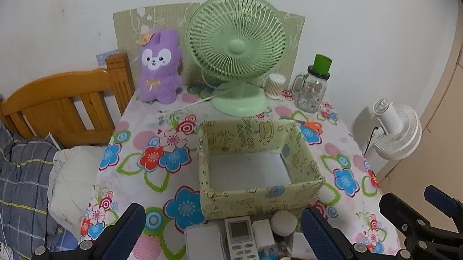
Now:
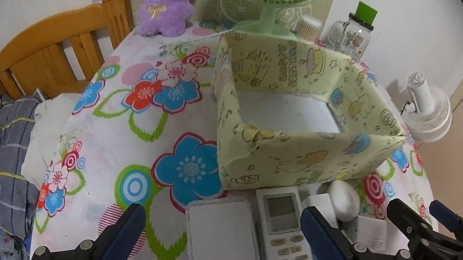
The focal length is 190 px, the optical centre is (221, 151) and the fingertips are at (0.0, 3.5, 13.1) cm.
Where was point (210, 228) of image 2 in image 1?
[197, 240]
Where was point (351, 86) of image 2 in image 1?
[294, 143]
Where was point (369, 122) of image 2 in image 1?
[303, 169]
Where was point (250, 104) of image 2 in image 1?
[222, 164]
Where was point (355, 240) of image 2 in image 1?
[291, 248]
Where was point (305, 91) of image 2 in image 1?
[262, 149]
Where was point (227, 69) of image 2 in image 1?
[201, 155]
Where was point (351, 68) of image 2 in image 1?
[294, 130]
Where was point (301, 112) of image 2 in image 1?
[259, 165]
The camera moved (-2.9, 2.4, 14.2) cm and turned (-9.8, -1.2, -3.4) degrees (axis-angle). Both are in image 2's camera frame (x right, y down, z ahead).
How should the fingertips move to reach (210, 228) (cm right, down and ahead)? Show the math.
Same point in image 1: (197, 240)
Lens distortion: too large to triangulate
Depth ≈ 14.9 cm
Right of the camera ≈ -1.0 cm
Down from the camera ≈ 6.5 cm
From the fingertips = (right, down, depth) - fingertips = (-1.0, 6.5, 14.9) - (0.0, 3.5, 13.1) = (-1.0, 3.0, 1.8) cm
Between the fingers? no
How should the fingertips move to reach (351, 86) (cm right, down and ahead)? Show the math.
Same point in image 1: (294, 143)
Lens distortion: too large to triangulate
Depth ≈ 20.9 cm
Right of the camera ≈ 18.3 cm
Down from the camera ≈ -9.1 cm
From the fingertips = (right, down, depth) - fingertips = (18.3, -9.1, 20.9) - (0.0, 3.5, 13.1) = (18.3, -12.6, 7.8) cm
Between the fingers? no
